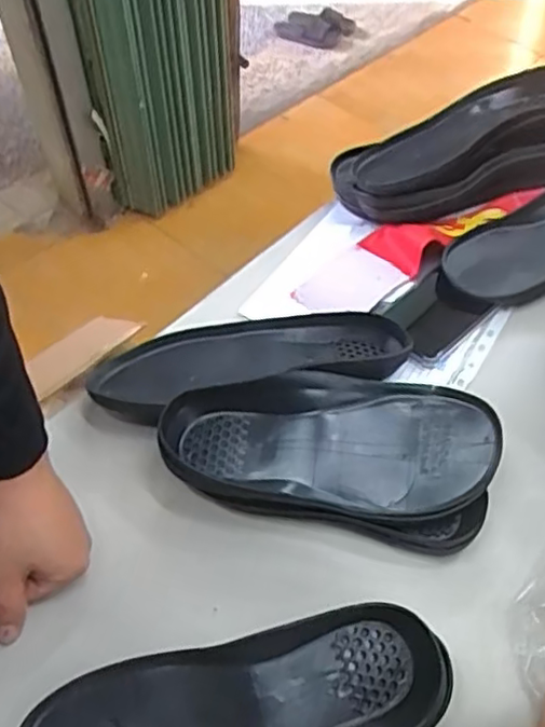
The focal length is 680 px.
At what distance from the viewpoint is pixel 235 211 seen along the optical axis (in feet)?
5.855

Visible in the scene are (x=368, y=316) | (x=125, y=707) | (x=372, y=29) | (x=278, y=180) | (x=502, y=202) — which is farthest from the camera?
(x=372, y=29)

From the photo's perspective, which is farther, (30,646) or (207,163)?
(207,163)

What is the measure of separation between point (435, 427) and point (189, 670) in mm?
257

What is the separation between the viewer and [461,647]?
47.5 centimetres

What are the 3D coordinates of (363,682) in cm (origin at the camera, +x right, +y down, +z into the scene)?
(5.9, 21.0, 42.6)

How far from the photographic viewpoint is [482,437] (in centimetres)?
51.7

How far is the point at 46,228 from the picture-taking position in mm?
1731

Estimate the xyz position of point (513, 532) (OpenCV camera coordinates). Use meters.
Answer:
(0.195, 0.136, 0.527)

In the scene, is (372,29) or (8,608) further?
(372,29)

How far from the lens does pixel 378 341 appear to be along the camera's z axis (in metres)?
0.632

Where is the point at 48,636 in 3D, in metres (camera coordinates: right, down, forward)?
(-0.159, 0.195, 0.484)

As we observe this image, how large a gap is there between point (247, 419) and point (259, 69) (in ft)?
5.829

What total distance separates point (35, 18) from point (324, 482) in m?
1.261

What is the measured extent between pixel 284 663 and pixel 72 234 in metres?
1.473

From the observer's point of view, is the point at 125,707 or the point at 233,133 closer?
the point at 125,707

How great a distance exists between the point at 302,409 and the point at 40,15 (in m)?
1.191

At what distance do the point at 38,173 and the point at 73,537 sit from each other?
1593 millimetres

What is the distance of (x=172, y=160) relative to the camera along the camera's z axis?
5.509 ft

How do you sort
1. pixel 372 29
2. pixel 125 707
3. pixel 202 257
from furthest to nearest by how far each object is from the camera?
pixel 372 29
pixel 202 257
pixel 125 707

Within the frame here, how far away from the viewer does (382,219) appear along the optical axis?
709mm

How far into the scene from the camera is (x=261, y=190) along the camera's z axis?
5.947ft

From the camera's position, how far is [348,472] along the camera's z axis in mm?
521
